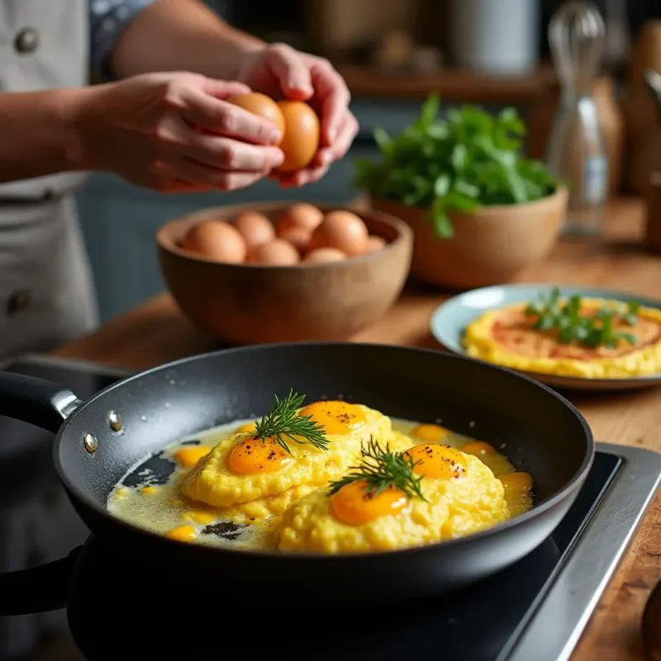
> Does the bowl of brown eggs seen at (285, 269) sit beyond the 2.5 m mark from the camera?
No
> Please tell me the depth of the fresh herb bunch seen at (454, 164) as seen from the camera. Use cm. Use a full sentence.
The camera is separated from the fresh herb bunch seen at (454, 164) by 136.4 cm.
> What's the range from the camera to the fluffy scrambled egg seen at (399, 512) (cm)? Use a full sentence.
In this image, the depth of the fluffy scrambled egg seen at (399, 512) is roughly 80.7 cm.
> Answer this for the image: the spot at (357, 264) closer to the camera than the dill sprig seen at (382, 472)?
No
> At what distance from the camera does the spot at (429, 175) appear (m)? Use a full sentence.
Looking through the camera, the spot at (429, 175) is about 1.383 m away.
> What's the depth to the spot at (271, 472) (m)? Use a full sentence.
The camera sees the spot at (271, 472) at a depth of 0.885 m.
